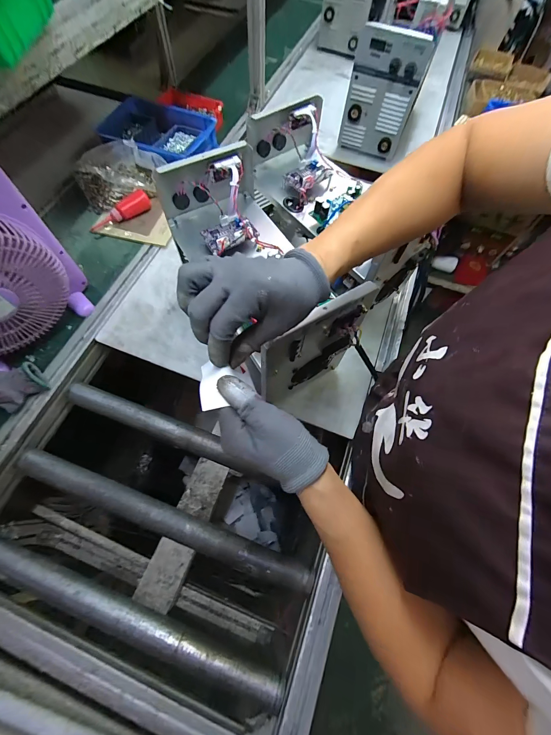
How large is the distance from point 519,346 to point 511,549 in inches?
4.35

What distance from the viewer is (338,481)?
0.889 ft

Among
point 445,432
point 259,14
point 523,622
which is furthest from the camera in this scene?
point 259,14

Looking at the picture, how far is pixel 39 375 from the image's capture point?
60.2cm

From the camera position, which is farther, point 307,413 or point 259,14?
point 259,14

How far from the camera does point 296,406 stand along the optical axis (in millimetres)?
603

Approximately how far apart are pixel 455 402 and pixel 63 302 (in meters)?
0.711

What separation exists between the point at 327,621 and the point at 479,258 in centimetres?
138.8

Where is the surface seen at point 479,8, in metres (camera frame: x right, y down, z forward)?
(0.950, -1.667, 1.375)

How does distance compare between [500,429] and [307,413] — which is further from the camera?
[307,413]

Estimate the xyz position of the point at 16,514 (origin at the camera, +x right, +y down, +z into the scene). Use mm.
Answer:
(-623, 354, 711)

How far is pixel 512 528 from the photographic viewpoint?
0.499 ft

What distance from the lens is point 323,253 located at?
26.7 cm

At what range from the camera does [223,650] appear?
2.081ft

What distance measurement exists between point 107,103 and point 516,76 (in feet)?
5.054

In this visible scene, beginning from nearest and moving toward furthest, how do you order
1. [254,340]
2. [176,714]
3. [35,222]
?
[254,340], [176,714], [35,222]

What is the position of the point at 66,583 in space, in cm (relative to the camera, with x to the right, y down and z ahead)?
(-34.1, 35.3, 48.2)

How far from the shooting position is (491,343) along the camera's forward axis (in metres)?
0.190

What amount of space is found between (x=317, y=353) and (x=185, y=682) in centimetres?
57.4

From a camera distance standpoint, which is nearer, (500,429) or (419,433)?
(500,429)

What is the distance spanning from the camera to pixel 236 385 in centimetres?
25.4

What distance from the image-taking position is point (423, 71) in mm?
753

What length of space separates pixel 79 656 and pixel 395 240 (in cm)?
73.8
